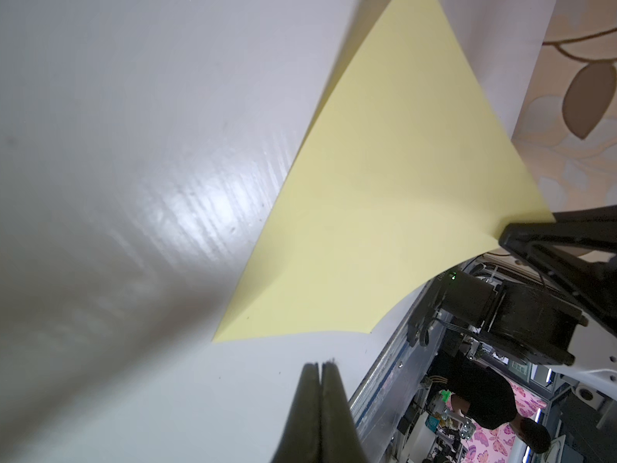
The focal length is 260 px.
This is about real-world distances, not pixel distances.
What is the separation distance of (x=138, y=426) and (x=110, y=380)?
0.084 ft

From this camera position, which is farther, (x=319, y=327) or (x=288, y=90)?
(x=319, y=327)

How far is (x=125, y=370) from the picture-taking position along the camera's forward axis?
80 millimetres

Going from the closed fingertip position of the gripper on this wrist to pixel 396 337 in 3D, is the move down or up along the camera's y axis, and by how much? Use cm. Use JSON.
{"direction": "down", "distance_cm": 7.2}

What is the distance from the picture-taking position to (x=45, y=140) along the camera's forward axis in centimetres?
5.0

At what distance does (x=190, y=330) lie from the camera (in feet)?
0.300

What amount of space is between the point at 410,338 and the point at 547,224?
25.0cm

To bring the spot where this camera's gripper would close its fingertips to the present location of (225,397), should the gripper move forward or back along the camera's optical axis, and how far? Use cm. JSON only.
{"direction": "forward", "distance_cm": 2.3}

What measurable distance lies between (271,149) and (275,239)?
33 millimetres

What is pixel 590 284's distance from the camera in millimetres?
149

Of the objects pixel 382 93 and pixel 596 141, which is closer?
pixel 382 93

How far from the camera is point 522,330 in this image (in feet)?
0.990

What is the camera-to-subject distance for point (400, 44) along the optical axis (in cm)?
10.1

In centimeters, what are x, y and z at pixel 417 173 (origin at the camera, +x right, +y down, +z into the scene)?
(5.7, -2.9, 13.2)

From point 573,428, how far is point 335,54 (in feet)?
1.575

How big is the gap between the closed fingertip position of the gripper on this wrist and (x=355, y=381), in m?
0.188

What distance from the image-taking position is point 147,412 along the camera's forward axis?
0.092 meters

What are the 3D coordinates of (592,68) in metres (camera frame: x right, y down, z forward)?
(0.430, -0.231, 0.368)

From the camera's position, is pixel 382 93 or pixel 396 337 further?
pixel 396 337

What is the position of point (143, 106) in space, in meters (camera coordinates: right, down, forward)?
(-0.035, -0.025, 0.057)

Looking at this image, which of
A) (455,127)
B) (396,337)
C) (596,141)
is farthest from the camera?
(596,141)

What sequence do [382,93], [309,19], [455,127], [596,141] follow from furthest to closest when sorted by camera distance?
[596,141] > [455,127] > [382,93] > [309,19]

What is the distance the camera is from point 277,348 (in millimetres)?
134

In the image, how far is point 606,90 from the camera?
1.217 ft

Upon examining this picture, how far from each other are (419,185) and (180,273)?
0.390ft

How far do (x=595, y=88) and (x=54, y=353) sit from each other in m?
0.639

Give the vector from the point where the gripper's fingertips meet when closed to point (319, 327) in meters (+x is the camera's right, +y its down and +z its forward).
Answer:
(0.002, 0.004, 0.059)
